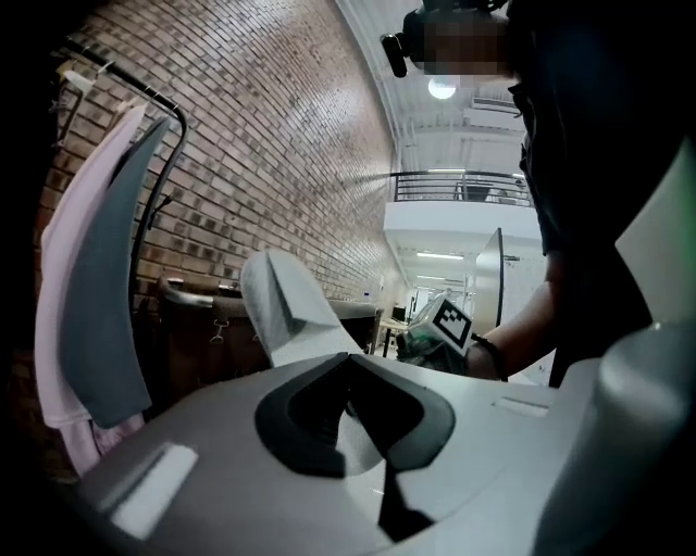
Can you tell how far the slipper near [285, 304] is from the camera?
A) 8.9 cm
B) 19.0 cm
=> B
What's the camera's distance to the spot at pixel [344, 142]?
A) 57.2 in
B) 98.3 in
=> A
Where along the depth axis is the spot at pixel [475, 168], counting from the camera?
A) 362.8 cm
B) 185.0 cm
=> A
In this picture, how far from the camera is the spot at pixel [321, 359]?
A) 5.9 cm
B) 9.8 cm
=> B
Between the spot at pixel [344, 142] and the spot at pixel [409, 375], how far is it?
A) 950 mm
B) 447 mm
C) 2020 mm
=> C
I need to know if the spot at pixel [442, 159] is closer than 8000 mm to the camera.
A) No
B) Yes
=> B
